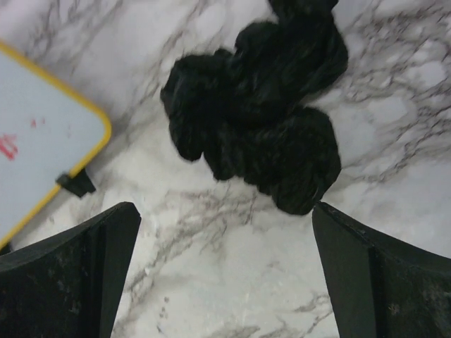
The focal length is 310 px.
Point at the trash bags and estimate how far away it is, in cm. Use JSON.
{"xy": [258, 120], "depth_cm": 22.7}
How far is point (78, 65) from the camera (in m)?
0.340
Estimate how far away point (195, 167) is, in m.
0.313
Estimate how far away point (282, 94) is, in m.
0.225
